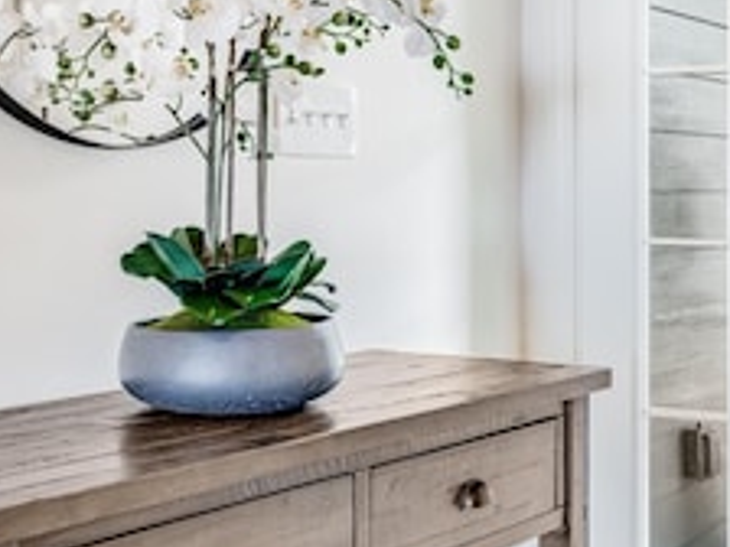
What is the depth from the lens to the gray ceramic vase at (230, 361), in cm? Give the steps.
Edges: (117, 370), (343, 363)
Physical size across the view ≈ 25.2 cm
Size in the image = √((343 - 117)² + (370 - 363)²) = 226 px
Focal length ≈ 1410 px
Depth = focal length · physical size / size in the image = 1410 · 25.2 / 226 = 157.2 cm
